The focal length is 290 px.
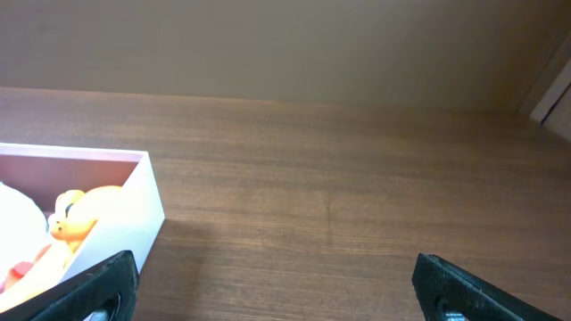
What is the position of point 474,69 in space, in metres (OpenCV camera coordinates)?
(0.390, -0.185, 0.585)

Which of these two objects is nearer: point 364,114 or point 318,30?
point 318,30

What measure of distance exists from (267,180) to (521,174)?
40.2 centimetres

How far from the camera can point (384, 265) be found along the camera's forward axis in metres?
0.300

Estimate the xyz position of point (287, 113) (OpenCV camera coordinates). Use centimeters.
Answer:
(1.0, -9.1, 57.9)

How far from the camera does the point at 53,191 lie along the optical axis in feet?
1.012

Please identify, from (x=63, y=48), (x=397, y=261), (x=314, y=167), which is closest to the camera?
(x=397, y=261)

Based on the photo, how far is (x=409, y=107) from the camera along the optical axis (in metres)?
0.636

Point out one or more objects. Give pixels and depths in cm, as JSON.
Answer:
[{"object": "container", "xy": [134, 225], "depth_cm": 25.7}, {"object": "orange toy", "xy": [77, 218], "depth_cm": 24.7}]

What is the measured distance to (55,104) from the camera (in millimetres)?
554

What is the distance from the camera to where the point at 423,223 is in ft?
1.154

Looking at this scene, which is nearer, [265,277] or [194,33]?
[265,277]

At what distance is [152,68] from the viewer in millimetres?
585

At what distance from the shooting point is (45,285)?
0.197 meters

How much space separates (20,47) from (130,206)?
0.558 metres

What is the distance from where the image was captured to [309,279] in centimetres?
28.1

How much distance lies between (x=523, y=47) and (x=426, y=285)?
26.94 inches

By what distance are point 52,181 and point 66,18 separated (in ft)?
1.309
